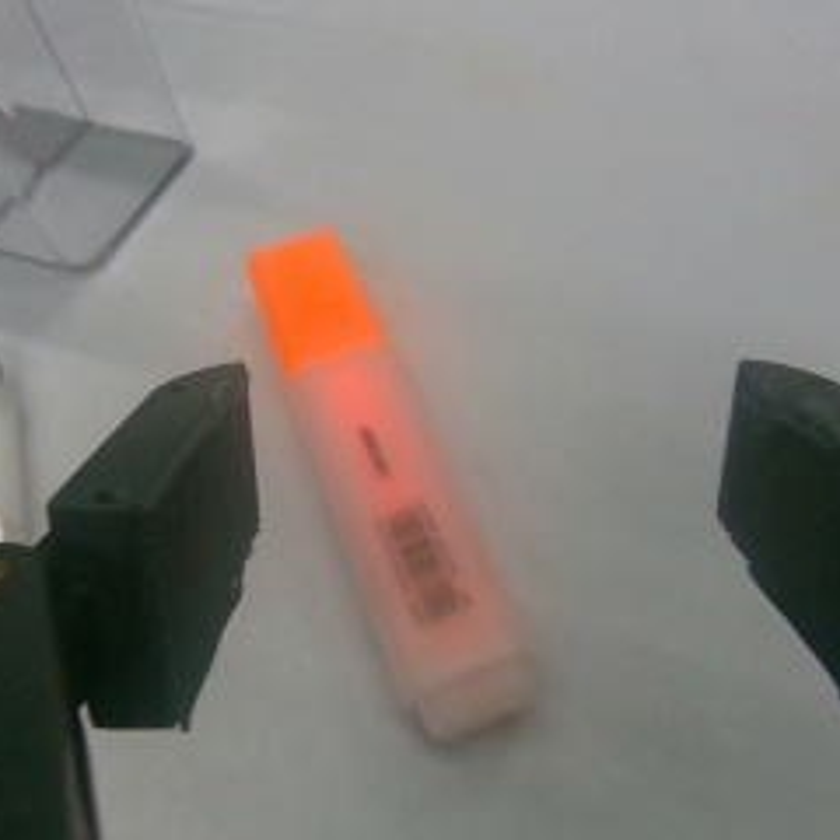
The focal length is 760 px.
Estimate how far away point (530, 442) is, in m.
0.171
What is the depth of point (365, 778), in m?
0.136
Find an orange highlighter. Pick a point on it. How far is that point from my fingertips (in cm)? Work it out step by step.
Where the fingertips would meet: at (496, 464), depth: about 11.2 cm
Orange highlighter: at (439, 607), depth: about 13.6 cm
Forward = object depth - fingertip depth = 13.6 - 11.2 = 2.4 cm
Right of the fingertips: about -0.8 cm
Down from the fingertips: about 2.7 cm
Straight-line distance = sqrt(forward^2 + right^2 + down^2) = sqrt(2.4^2 + (-0.8)^2 + 2.7^2) = 3.7 cm
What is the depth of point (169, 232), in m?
0.218
